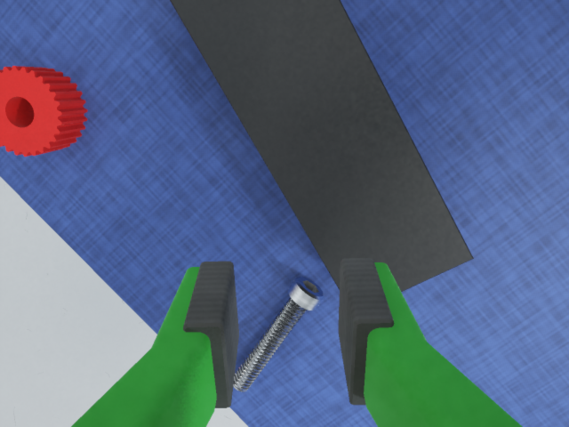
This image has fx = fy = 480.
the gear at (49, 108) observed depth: 19 centimetres
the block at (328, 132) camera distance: 17 centimetres
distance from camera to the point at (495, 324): 22 centimetres
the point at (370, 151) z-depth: 17 centimetres
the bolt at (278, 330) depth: 22 centimetres
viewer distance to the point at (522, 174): 20 centimetres
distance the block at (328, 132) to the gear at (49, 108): 12 centimetres
